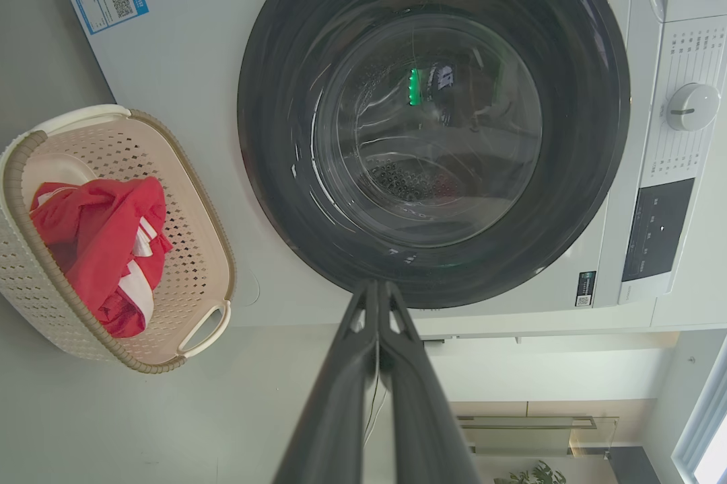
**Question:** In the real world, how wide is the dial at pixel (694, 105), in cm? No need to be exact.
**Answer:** 5 cm

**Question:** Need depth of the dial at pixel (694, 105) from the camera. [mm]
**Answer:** 351 mm

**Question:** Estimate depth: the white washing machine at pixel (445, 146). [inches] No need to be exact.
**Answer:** 19 in

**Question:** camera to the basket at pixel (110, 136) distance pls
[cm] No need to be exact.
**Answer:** 39 cm

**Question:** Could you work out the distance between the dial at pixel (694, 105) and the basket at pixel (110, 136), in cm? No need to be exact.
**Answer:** 68 cm

